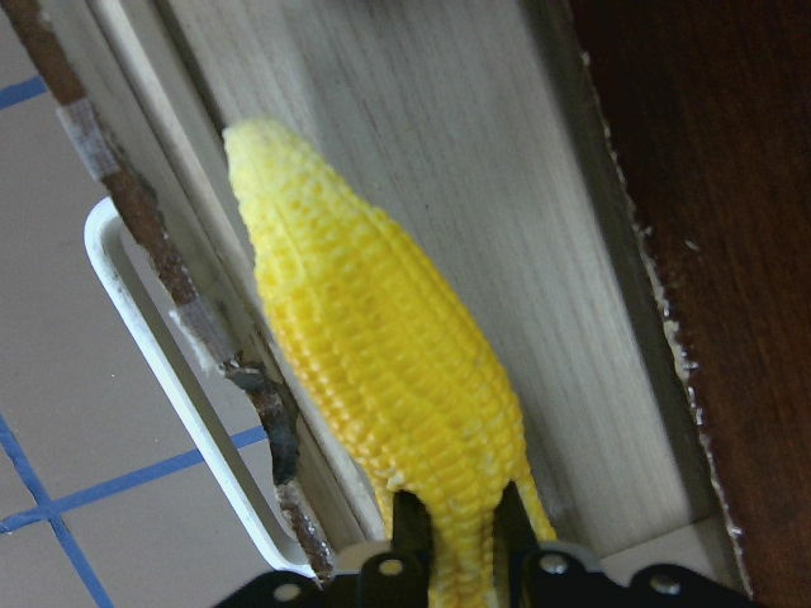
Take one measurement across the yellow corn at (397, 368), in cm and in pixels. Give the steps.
Real span ≈ 12.2 cm
Edges: (250, 120), (492, 528)
Span in the image = sqrt((492 - 250)^2 + (528 - 120)^2) = 474 px
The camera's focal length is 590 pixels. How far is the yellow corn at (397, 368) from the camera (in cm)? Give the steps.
Depth = focal length * real span / span in the image = 590 * 12.2 / 474 = 15.2 cm
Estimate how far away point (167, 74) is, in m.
0.199
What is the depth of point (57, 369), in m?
0.372
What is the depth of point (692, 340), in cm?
16.1
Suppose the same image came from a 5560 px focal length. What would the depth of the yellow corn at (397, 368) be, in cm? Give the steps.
Depth = focal length * real span / span in the image = 5560 * 12.2 / 474 = 143.1 cm
